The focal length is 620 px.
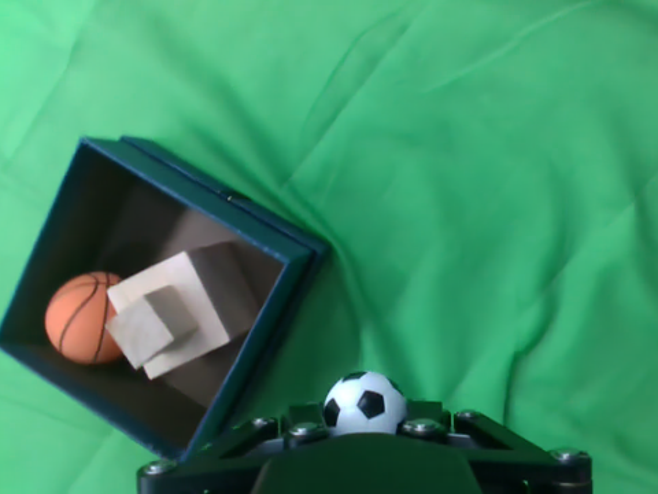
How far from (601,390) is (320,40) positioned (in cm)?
29.2

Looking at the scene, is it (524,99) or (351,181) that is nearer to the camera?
(524,99)

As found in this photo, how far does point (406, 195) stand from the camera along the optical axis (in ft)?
1.335

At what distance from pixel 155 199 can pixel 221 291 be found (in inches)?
3.77

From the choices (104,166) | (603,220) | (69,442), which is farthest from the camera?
(69,442)

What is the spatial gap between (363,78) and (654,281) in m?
0.226

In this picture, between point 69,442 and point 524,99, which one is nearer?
point 524,99

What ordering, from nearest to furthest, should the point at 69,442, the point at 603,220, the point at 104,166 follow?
1. the point at 603,220
2. the point at 104,166
3. the point at 69,442

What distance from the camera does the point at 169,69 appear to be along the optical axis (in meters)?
0.436

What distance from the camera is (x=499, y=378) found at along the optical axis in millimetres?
403

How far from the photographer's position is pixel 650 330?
1.240ft

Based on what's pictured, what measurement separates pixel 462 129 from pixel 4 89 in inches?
13.03

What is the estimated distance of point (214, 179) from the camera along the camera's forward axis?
431mm

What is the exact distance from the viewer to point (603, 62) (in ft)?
1.212

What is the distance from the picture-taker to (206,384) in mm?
453

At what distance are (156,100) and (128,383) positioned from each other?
0.195 meters

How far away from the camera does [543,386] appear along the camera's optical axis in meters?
0.398

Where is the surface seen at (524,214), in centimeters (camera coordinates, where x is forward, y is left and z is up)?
(39.0, -12.6, 2.1)

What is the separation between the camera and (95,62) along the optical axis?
0.449 metres

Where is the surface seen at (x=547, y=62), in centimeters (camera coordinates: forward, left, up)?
(37.7, -13.6, 11.5)

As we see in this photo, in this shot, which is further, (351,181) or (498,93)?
(351,181)

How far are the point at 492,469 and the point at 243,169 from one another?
13.27 inches

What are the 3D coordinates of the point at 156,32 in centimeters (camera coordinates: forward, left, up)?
(43.6, 11.8, 14.7)
